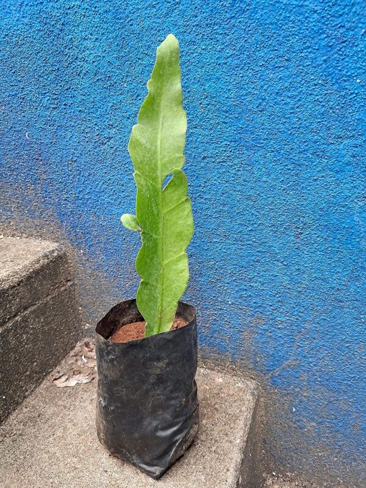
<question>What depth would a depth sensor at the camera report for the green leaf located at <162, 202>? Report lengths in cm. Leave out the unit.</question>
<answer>55.0</answer>
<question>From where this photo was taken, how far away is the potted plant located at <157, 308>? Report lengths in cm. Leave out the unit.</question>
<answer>57.7</answer>
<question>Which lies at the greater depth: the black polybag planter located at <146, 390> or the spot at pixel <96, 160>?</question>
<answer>spot at pixel <96, 160></answer>
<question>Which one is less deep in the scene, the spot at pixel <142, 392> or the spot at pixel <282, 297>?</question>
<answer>spot at pixel <142, 392></answer>
